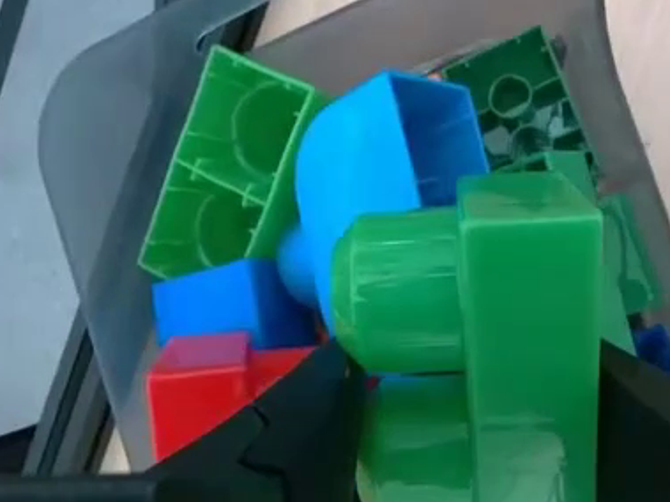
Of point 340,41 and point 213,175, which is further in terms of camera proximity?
point 340,41

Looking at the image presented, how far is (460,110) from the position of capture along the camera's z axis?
130 millimetres

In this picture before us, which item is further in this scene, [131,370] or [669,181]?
[131,370]

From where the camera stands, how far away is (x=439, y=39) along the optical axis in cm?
19.5

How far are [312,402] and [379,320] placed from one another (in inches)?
0.69

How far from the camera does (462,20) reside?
192 mm

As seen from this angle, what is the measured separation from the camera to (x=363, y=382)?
0.318 ft

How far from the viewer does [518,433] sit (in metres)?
0.080

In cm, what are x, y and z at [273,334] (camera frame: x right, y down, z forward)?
(-1.5, 2.1, 14.3)

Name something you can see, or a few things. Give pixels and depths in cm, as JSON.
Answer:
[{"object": "green block", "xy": [472, 333], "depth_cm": 7.8}, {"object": "blue block", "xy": [400, 136], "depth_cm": 11.7}]

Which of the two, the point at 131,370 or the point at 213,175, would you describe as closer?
the point at 213,175

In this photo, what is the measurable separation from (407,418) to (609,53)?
0.144 meters

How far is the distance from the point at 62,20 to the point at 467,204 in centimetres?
153.4

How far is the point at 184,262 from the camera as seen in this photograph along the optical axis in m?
0.162

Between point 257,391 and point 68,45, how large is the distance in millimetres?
1471

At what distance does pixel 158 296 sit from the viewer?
0.158m

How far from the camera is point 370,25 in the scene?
8.05 inches

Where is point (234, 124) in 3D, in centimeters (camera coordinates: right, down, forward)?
(-2.5, -3.3, 15.2)
